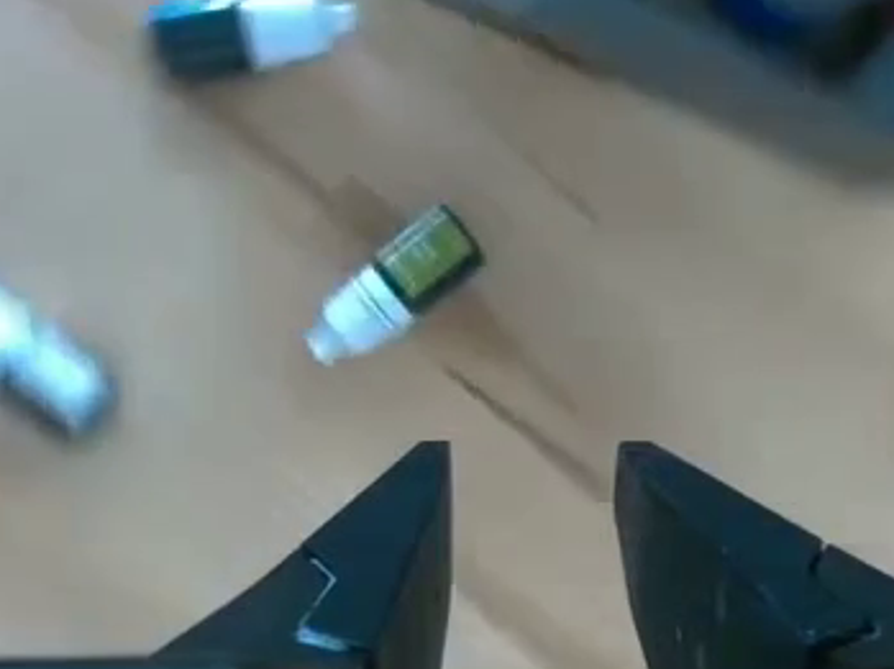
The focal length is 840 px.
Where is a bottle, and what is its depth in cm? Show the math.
Location: (429, 260)
Edges: (315, 357), (465, 229)
Size in the image = √((465 − 315)² + (357 − 229)²) = 197 px
Actual size ≈ 4.8 cm
Distance from the camera = focal length × actual size / size in the image = 840 × 4.8 / 197 = 20.5 cm
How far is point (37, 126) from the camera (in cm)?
20.1
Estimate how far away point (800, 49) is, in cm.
18.1
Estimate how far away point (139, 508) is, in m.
0.21
